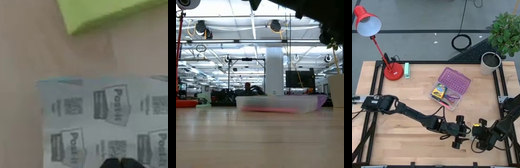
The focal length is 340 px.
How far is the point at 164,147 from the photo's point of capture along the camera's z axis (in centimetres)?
11.4

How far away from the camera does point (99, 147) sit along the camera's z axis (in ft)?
0.381

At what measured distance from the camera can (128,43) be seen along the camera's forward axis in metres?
0.124

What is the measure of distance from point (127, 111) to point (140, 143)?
0.012 m

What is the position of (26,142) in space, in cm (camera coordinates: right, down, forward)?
(-2.1, 2.1, 12.2)

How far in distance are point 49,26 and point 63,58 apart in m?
0.013

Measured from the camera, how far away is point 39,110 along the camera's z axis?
12.4 cm

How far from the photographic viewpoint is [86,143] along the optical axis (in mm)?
117

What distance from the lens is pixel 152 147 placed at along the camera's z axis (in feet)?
0.375

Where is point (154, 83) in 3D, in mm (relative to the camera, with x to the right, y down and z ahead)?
(25, 0, 119)

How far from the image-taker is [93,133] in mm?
117

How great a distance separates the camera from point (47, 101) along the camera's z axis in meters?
0.123

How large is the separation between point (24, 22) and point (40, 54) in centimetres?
1.4

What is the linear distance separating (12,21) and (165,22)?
5.7 centimetres

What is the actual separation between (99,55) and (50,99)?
0.078ft

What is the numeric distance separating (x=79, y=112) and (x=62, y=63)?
20 millimetres

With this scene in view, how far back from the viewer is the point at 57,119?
4.73 inches

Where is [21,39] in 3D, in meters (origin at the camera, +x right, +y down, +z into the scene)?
(-0.023, -0.017, 0.130)
